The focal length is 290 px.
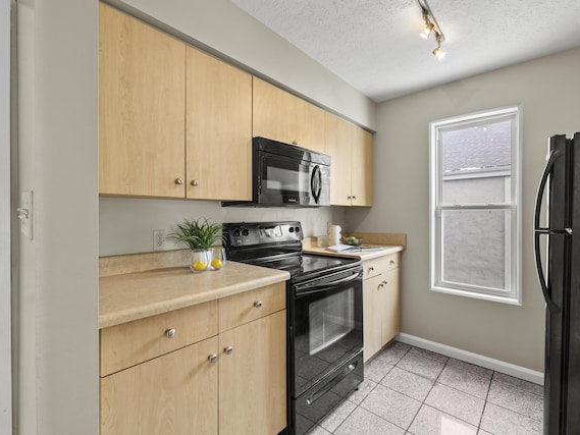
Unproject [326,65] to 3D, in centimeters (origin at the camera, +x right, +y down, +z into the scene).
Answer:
(30, -125, 238)

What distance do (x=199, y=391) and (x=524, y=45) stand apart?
2972 mm

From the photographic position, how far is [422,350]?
2771 mm

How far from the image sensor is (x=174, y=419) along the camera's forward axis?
44.8 inches

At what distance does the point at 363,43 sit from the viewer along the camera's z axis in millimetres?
2054

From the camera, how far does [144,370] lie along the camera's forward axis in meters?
1.05

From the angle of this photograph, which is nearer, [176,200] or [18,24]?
[18,24]

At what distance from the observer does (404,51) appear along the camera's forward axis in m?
2.15

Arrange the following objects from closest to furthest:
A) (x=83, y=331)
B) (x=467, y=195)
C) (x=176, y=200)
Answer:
(x=83, y=331)
(x=176, y=200)
(x=467, y=195)

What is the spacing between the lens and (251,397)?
143 centimetres

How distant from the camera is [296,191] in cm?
213

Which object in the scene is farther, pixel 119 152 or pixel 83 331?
pixel 119 152

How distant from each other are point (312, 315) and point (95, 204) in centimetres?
130

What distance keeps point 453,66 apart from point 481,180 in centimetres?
100

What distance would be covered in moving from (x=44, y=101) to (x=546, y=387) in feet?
8.11

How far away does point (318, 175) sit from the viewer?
232 cm

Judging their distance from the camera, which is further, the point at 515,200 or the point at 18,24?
the point at 515,200

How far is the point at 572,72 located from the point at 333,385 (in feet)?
9.15

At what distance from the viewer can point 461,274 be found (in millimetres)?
2687

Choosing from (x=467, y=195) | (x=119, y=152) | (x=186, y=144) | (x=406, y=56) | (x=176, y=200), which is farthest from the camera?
(x=467, y=195)

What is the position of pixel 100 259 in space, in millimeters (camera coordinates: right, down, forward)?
(-964, 213, 1455)

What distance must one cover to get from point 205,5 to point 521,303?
10.0ft

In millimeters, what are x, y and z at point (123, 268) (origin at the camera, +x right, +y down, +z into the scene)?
(-896, 275, 1544)
